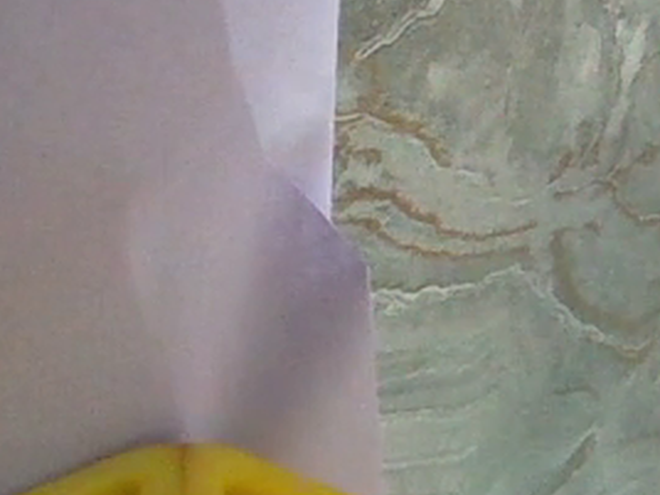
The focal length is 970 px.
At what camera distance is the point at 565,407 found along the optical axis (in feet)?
0.539

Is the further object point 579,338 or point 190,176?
point 579,338

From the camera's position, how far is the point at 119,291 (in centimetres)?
8.0

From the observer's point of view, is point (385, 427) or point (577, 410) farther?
point (577, 410)

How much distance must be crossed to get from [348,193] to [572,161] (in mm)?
47

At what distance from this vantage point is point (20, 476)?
7.9 centimetres

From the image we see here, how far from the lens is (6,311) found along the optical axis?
72 millimetres

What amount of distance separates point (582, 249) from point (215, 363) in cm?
7.5

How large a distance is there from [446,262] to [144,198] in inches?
2.06

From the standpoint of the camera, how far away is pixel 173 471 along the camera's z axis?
8.5 cm

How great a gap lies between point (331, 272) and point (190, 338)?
1.9cm

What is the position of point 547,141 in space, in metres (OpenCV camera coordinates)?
(0.028, -0.014, 0.130)

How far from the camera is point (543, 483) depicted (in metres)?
0.168

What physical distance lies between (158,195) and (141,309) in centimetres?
1.0

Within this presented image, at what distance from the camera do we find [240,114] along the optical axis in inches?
3.29

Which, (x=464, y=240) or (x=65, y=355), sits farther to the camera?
(x=464, y=240)

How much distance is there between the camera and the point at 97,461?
0.281 feet

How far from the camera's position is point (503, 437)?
15.0 centimetres

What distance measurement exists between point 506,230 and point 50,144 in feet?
0.244

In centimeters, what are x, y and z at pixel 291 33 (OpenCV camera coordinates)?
(-0.3, -1.9, 8.6)

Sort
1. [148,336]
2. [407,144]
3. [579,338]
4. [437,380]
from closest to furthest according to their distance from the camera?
[148,336], [407,144], [437,380], [579,338]

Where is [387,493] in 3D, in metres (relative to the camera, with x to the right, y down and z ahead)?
(0.007, 0.031, 0.130)

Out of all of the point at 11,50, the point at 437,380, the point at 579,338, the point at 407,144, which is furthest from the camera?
the point at 579,338
